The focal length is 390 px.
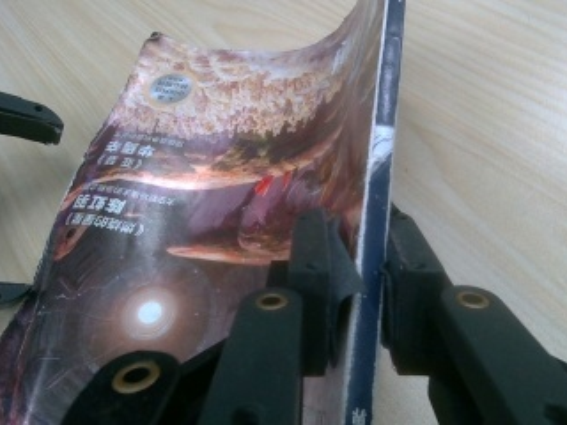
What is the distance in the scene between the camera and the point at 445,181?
0.537 feet

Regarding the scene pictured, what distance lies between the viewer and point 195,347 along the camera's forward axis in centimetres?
13.6

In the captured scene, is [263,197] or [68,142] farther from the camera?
[68,142]

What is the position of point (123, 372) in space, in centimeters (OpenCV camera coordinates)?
(-2.4, 2.4, 5.9)

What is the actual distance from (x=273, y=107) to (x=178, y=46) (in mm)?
93

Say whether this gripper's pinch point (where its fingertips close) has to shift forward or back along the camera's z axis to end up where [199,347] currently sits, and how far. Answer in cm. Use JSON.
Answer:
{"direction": "forward", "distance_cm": 2.4}

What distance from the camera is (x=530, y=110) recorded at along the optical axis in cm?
18.0

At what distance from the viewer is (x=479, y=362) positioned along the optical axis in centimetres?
5.4

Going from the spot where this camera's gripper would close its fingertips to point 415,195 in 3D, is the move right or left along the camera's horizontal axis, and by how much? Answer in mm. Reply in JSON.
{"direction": "right", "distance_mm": 39}

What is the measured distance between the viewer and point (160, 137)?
8.23 inches

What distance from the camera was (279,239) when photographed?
0.535ft

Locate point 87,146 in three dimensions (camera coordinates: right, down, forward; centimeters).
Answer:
(-10.9, -3.7, 22.5)

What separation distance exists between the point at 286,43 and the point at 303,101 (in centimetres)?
6.1

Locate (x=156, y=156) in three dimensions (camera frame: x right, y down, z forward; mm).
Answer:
(-64, -28, 201)

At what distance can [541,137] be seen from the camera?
0.561ft

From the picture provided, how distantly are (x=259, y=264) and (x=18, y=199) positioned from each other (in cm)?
14.3

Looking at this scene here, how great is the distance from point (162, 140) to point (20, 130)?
0.07m

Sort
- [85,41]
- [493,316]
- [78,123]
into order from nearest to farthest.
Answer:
[493,316] < [78,123] < [85,41]

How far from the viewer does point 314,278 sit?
0.249 ft

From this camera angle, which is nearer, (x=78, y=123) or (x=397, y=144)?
(x=397, y=144)

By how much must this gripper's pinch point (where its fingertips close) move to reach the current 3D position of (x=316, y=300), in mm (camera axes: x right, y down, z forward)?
(-12, 11, -36)

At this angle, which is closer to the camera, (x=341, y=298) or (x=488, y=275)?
(x=341, y=298)

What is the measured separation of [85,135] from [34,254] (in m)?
0.07

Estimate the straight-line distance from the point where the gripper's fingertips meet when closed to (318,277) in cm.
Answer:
3.8

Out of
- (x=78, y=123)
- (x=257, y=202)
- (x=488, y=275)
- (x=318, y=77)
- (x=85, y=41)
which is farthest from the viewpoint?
(x=85, y=41)

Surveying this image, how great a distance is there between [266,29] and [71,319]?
199 mm

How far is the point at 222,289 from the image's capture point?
15.3cm
